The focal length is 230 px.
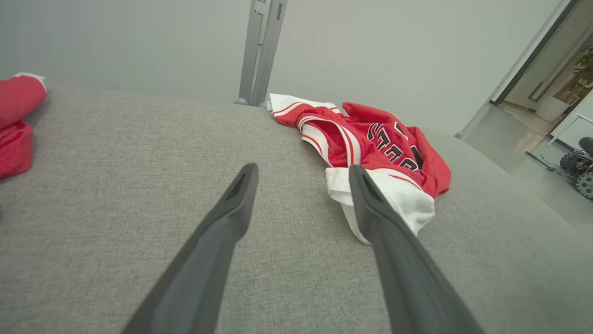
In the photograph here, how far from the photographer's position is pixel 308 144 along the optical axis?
1.030ft

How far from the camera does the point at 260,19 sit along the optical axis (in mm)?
552

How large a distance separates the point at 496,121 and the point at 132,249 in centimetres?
410.0

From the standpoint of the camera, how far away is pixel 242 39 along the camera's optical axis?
57.0 cm

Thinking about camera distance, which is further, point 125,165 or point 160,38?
point 160,38

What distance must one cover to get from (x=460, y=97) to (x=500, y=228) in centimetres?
80.8

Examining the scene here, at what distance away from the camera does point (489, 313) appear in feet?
0.64

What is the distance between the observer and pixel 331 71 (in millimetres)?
685

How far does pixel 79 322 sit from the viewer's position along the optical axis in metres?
0.12

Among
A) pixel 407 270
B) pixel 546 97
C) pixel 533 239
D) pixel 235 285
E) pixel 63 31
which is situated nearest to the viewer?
pixel 407 270

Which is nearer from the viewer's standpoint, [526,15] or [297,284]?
[297,284]

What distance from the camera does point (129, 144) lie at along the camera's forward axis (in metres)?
0.22

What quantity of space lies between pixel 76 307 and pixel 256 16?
610 mm

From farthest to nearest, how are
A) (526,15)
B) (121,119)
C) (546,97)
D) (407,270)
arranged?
(546,97), (526,15), (121,119), (407,270)

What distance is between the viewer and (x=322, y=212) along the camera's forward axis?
0.729ft

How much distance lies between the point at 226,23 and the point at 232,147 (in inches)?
16.80

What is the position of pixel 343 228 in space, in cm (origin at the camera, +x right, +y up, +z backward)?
(4.5, -6.5, -21.5)

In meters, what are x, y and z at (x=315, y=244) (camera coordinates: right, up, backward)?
(0.016, -0.072, -0.193)

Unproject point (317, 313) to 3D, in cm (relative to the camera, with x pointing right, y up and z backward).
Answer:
(1.5, -10.7, -15.4)

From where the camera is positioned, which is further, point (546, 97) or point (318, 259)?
point (546, 97)

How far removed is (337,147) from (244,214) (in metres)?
0.22

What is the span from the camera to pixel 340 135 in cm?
28.8

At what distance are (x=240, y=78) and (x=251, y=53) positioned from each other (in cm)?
7.4
